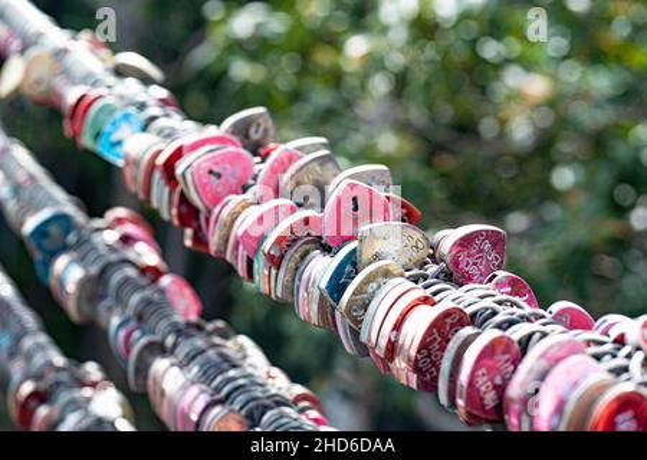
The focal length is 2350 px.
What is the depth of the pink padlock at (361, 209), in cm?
159.8
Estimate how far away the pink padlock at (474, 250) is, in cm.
157.0
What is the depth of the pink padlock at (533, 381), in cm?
140.5
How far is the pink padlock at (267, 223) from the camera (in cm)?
166.1
